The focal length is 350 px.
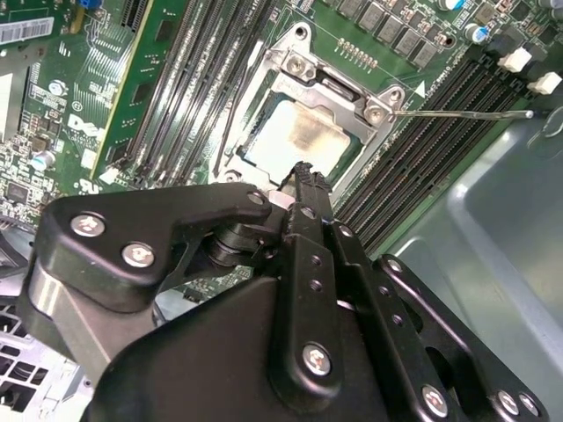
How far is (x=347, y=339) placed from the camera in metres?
0.081

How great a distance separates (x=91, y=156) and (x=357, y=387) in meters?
0.188

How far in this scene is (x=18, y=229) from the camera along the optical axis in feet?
0.765

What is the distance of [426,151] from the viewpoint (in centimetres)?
19.0

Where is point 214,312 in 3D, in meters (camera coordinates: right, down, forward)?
(-0.013, 0.021, 0.070)

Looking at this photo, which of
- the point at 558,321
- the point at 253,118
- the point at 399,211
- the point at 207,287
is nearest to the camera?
the point at 558,321

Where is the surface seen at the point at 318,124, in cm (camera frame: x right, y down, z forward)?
(1.9, -4.3, 17.7)

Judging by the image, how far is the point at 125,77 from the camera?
0.457ft

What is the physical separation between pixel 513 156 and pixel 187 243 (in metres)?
0.174

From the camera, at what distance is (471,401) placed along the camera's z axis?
83mm

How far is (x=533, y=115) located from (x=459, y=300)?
101mm

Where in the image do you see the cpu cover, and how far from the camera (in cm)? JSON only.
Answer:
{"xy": [290, 66], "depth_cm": 16.5}

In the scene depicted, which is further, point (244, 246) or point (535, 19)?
point (535, 19)

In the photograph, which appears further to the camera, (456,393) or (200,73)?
(200,73)

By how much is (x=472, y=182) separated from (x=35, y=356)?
0.983ft

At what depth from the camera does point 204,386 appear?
5.5cm

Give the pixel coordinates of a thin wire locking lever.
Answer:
[466, 114]

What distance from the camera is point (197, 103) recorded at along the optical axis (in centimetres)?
17.7

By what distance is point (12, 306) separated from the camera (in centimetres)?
24.8
